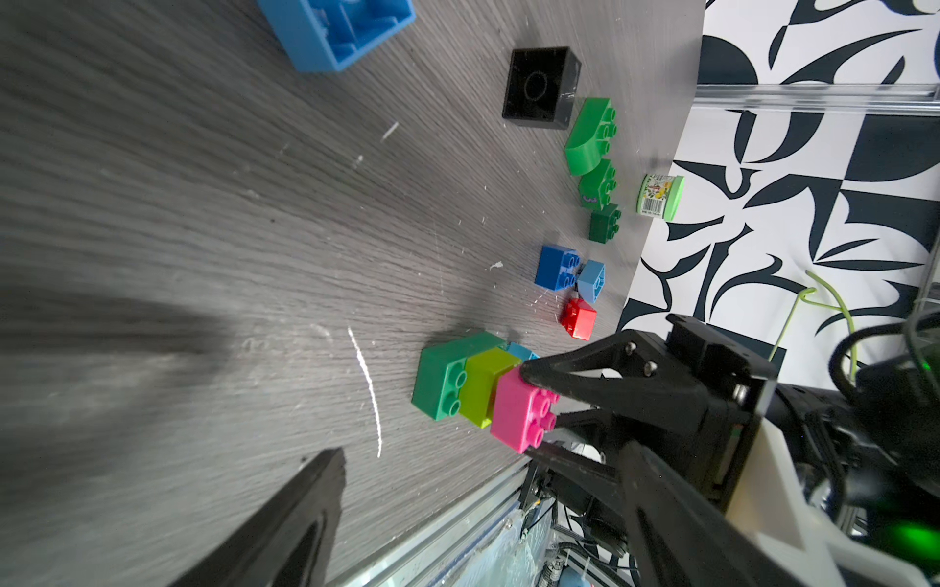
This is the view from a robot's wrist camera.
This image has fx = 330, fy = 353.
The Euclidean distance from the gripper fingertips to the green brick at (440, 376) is 7.6 cm.
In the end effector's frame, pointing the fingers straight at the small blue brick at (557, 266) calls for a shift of 6.4 cm right and 2.0 cm down.
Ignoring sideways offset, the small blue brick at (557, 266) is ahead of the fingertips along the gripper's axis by 17.8 cm.
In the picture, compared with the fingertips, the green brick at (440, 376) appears higher.
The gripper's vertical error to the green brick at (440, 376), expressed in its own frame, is 2.8 cm down.
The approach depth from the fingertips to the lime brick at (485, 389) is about 6.7 cm.
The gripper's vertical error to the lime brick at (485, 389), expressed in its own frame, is 3.5 cm down.
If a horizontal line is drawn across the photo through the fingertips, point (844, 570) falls below it.
